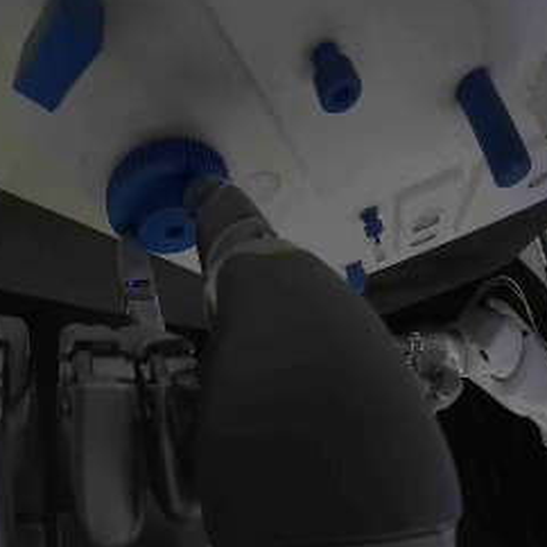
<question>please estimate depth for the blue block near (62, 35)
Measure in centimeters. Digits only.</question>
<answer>4.6</answer>
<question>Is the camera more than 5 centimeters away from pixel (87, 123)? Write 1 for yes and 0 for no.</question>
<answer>1</answer>
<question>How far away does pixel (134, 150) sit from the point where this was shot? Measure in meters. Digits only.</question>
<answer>0.116</answer>
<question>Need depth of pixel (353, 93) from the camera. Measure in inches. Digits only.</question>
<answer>3.3</answer>
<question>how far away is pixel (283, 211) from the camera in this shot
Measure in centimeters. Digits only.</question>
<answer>19.5</answer>
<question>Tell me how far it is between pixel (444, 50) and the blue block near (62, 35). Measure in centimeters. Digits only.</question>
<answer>12.0</answer>
